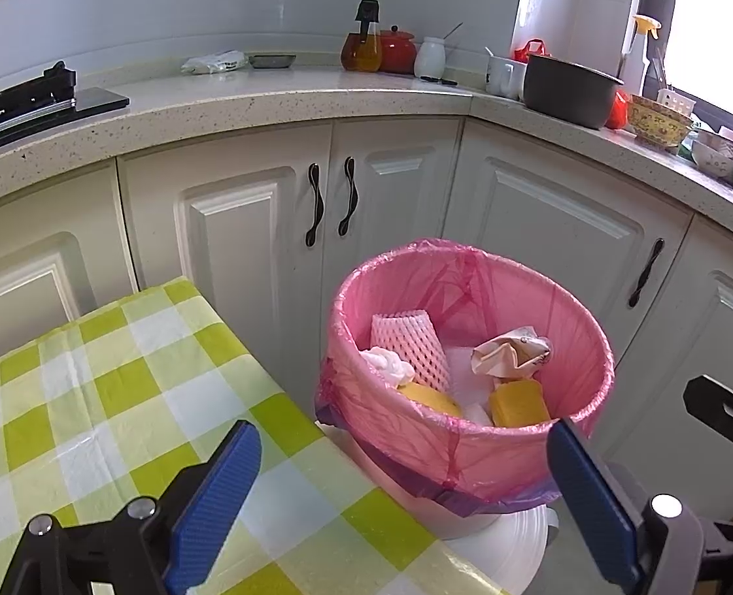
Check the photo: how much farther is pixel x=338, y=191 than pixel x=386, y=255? 8.5 inches
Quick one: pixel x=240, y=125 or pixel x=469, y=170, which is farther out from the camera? pixel x=469, y=170
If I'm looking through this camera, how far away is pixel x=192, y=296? 16.7 inches
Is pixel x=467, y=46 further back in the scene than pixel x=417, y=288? yes
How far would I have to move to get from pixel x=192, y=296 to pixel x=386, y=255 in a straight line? 8.7 inches
